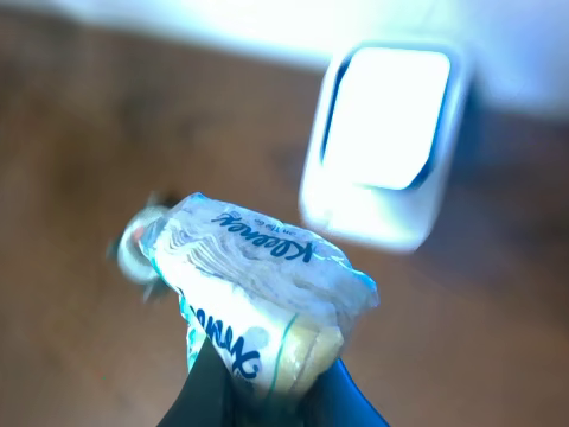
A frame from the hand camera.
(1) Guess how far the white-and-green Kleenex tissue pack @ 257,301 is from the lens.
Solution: 7.4 cm
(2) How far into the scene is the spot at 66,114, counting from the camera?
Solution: 42.8 cm
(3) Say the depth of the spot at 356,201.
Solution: 26.2 cm
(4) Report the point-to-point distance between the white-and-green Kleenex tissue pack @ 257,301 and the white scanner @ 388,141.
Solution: 20.4 cm
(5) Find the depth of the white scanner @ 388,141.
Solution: 25.4 cm
